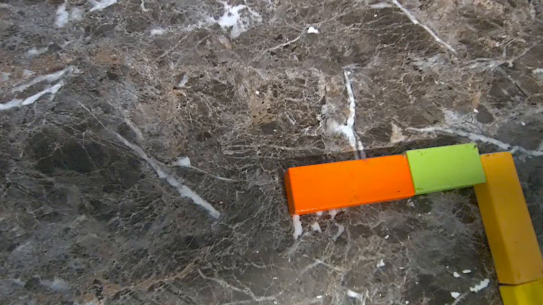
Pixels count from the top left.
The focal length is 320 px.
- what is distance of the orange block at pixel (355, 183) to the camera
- 21.9 cm
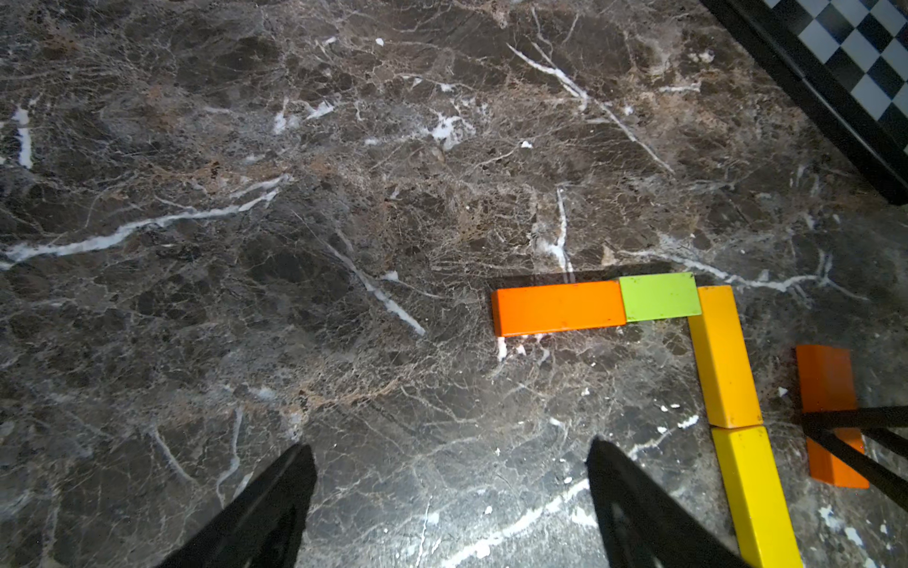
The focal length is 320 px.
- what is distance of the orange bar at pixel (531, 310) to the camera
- 20.8 cm
